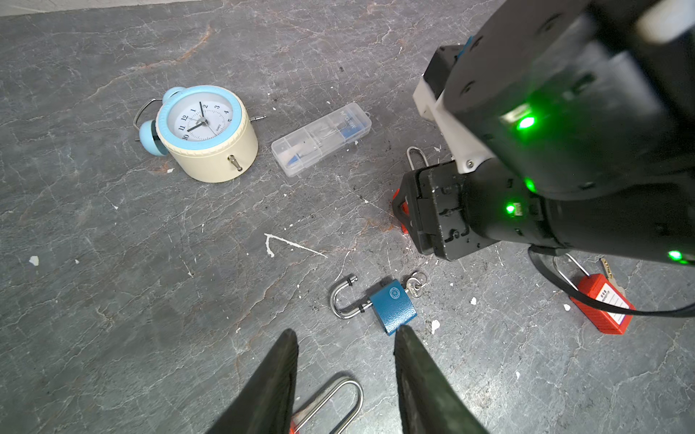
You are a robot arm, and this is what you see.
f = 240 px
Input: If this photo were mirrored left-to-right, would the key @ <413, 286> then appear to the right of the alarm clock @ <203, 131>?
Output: No
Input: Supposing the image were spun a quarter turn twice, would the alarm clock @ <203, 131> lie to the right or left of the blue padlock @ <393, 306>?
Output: Right
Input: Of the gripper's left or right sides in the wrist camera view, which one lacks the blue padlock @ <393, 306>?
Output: Left
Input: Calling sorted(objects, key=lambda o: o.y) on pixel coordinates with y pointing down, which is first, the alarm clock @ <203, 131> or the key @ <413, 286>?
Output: The alarm clock
